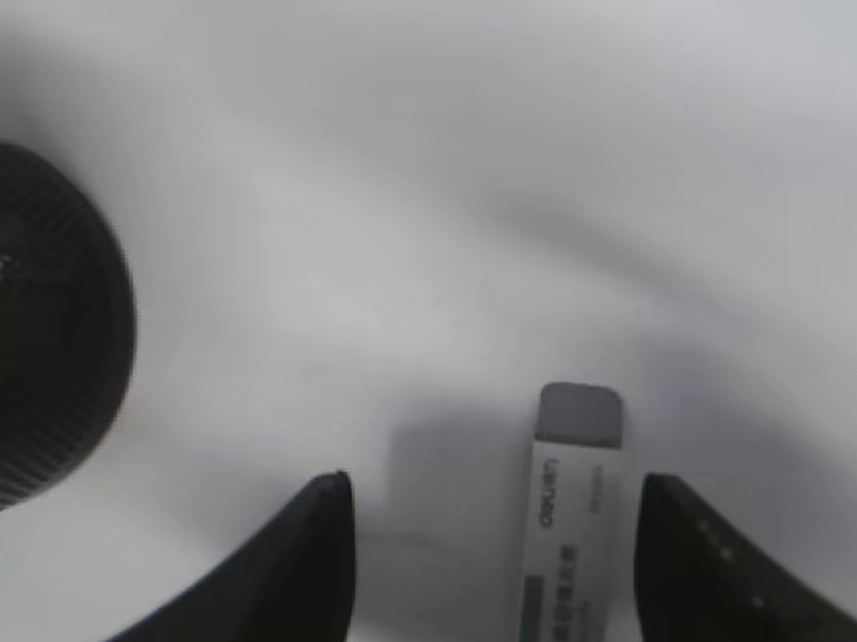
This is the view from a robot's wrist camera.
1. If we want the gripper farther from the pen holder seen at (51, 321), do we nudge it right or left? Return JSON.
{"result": "right"}
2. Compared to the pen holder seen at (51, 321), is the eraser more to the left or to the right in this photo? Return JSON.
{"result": "right"}
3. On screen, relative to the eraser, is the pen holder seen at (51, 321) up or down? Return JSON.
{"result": "up"}
